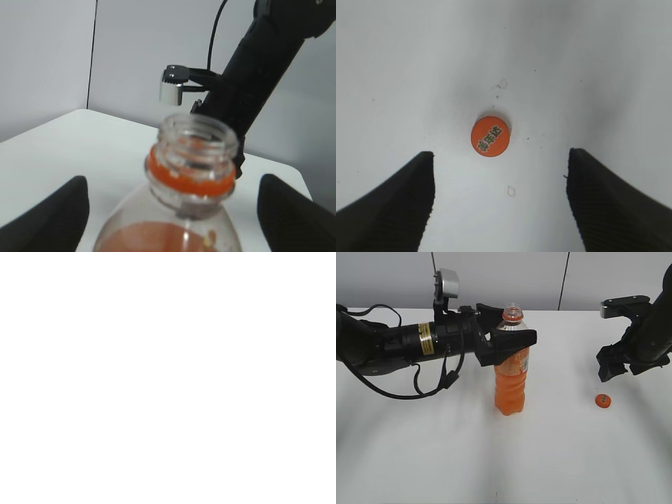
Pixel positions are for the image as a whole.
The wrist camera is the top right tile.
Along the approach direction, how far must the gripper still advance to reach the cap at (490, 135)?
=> 5.7 centimeters
